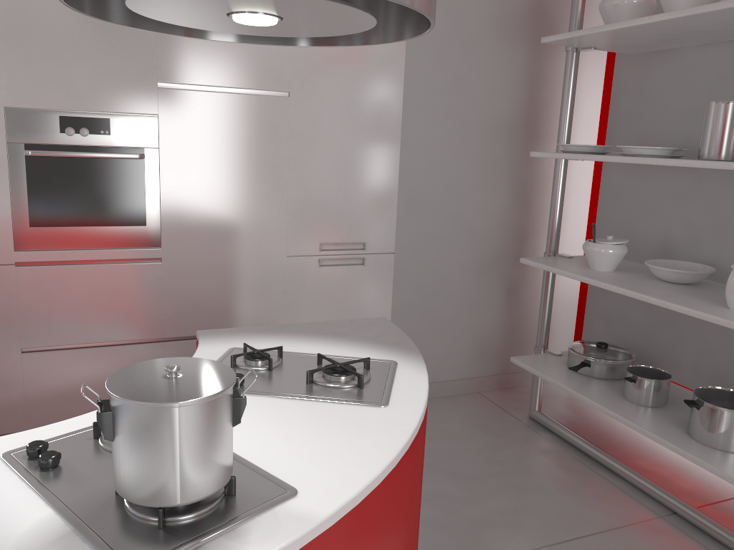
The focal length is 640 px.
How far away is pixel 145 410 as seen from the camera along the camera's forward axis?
2.88 ft

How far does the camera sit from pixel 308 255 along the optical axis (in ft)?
10.6

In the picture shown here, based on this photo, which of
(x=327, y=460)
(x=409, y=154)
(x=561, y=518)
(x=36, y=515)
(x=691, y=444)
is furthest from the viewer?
(x=409, y=154)

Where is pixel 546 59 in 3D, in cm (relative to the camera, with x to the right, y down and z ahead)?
(100, -120, 354)

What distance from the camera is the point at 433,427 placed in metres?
3.32

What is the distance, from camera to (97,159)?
2762 mm

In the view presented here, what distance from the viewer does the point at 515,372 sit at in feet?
12.9

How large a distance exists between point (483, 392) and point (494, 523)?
1.36m

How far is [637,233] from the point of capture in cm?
316

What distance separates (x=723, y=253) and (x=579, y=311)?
4.32ft

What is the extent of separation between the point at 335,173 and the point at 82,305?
1.34 meters

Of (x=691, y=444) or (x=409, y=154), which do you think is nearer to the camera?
(x=691, y=444)

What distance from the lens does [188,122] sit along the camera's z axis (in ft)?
9.43

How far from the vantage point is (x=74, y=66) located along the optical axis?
2654 millimetres

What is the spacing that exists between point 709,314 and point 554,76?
191 centimetres

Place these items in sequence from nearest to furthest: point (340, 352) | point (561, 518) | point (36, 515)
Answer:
1. point (36, 515)
2. point (340, 352)
3. point (561, 518)

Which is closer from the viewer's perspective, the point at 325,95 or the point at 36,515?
the point at 36,515

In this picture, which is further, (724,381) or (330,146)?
(330,146)

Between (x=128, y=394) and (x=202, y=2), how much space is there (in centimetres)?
63

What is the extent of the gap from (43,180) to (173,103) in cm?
64

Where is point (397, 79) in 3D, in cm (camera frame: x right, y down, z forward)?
(15, -99, 322)

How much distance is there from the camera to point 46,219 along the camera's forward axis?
273cm

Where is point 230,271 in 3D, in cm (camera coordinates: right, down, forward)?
(-66, -2, 309)
